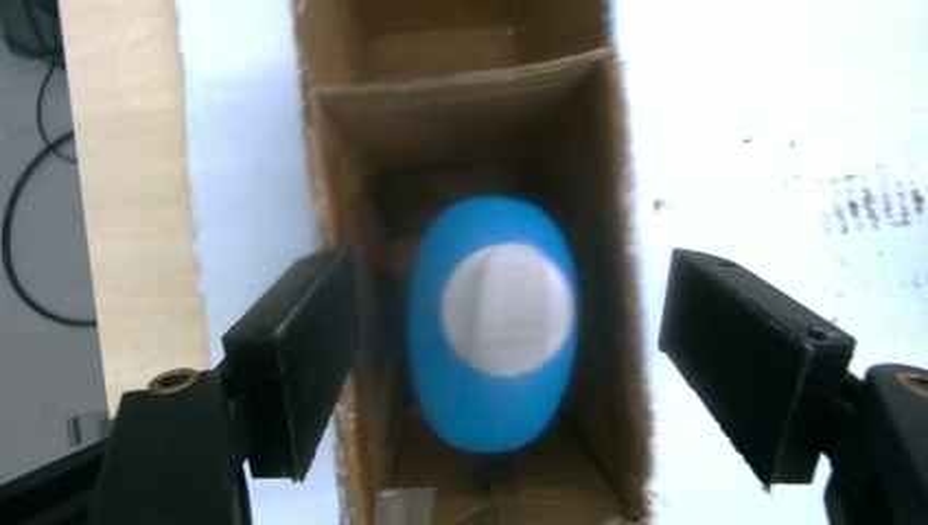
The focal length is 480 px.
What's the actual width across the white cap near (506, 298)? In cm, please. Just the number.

3.3

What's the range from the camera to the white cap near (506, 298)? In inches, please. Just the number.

4.7

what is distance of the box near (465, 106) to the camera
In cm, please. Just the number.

16.9

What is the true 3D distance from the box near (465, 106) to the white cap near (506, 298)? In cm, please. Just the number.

8.2

